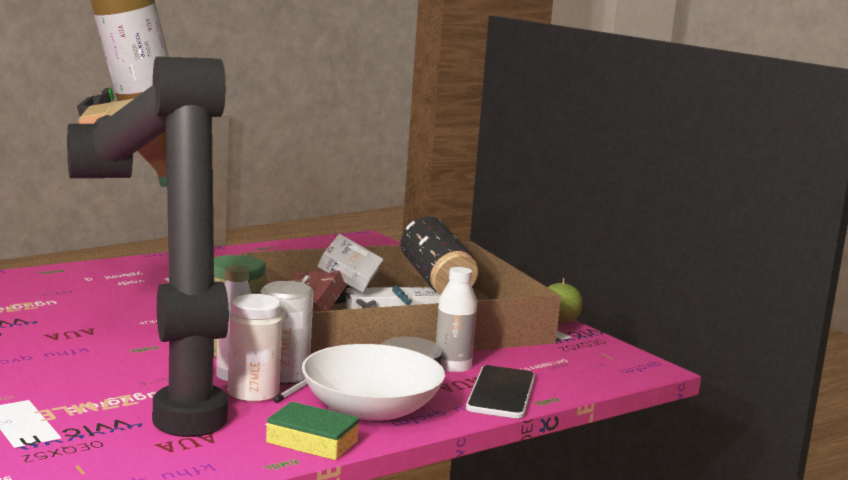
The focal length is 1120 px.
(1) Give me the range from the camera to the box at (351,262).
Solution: 1.68 m
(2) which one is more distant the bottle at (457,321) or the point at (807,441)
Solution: the point at (807,441)
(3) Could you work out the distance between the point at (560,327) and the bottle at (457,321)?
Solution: 0.29 m
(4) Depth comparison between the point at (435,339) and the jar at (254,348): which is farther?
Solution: the point at (435,339)
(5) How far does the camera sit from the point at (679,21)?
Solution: 4.53 m
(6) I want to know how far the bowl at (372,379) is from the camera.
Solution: 1.45 m
